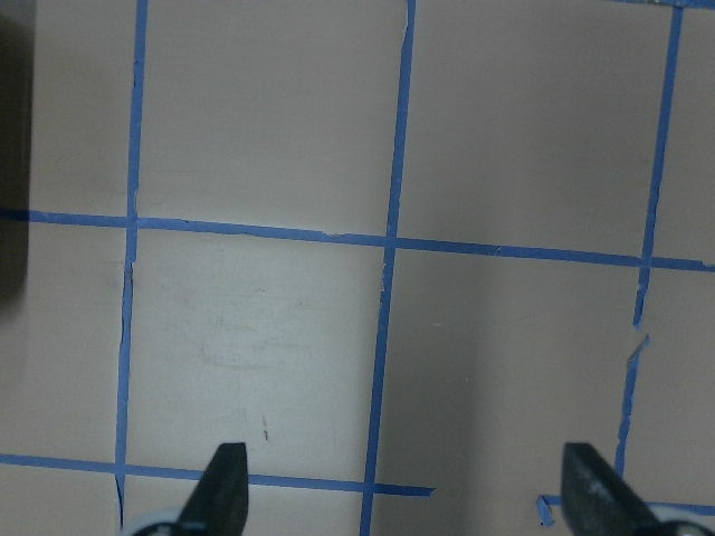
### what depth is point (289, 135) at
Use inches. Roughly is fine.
It's roughly 19in from the lens.

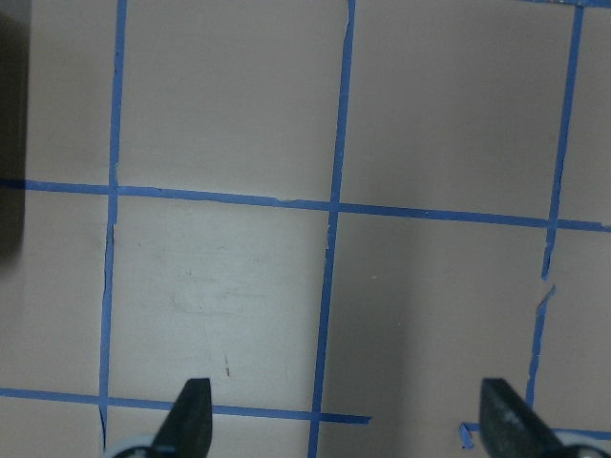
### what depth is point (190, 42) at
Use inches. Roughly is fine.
It's roughly 18in from the lens.

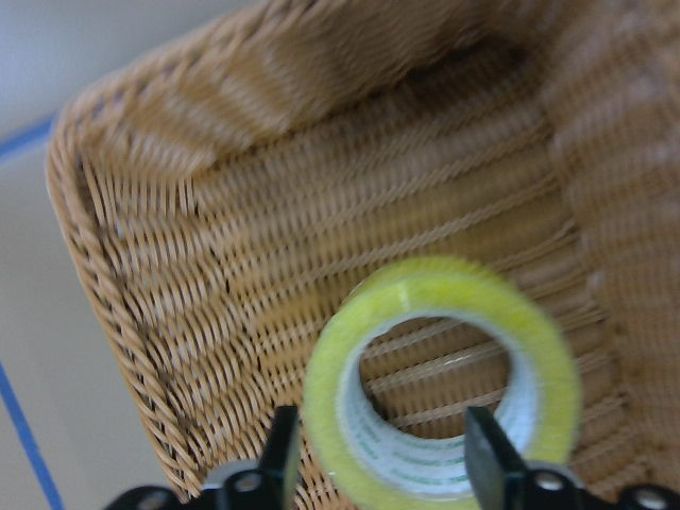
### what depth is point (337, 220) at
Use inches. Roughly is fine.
It's roughly 10in from the lens.

